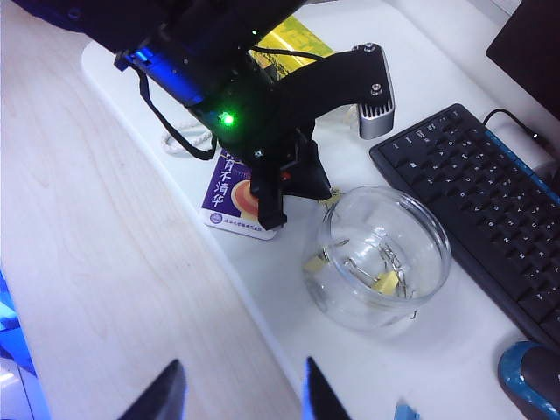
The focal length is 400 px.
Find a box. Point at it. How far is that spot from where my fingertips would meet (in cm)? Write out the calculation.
Where the fingertips would meet: pixel (247, 363), depth ≈ 9.6 cm
Box: pixel (386, 259), depth ≈ 36.3 cm
Forward = object depth − fingertip depth = 36.3 − 9.6 = 26.7 cm
Right of the fingertips ≈ 10.1 cm
Down from the fingertips ≈ 0.9 cm
Distance = √(forward² + right² + down²) = √(26.7² + 10.1² + 0.9²) = 28.6 cm
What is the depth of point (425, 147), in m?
0.422
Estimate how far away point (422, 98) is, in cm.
51.2
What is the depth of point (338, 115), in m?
0.434
